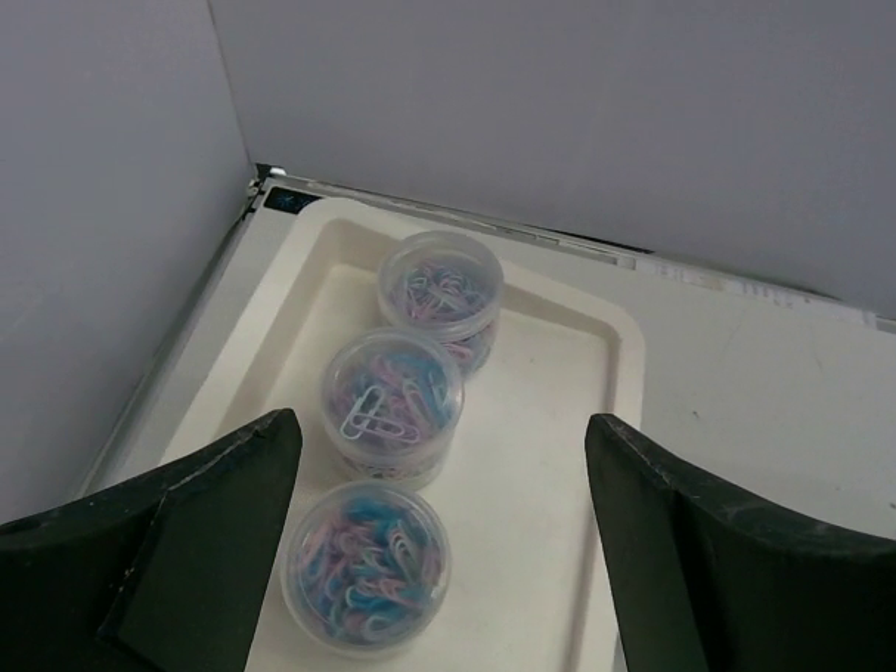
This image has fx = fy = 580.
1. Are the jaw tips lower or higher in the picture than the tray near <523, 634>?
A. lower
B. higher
B.
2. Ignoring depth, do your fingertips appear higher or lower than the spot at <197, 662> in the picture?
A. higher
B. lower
A.
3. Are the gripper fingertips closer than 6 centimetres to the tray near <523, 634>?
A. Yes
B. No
B.
